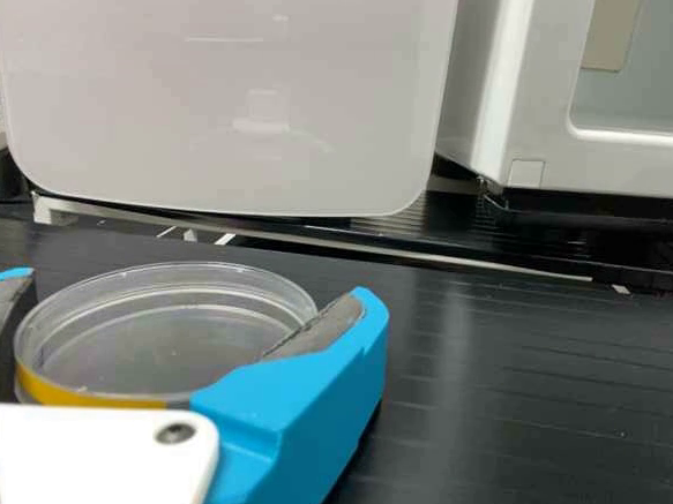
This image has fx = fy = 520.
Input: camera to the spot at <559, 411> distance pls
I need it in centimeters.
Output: 16.9 cm.
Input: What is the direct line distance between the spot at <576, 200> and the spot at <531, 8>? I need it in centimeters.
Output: 11.6 cm.
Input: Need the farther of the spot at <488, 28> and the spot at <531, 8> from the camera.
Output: The spot at <488, 28>.
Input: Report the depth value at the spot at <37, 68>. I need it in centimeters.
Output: 32.4 cm.
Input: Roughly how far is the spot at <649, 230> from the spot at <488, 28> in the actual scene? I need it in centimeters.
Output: 15.9 cm.
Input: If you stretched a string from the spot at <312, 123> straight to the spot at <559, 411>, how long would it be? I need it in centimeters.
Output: 22.8 cm.
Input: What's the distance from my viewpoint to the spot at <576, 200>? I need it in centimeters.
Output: 32.4 cm.
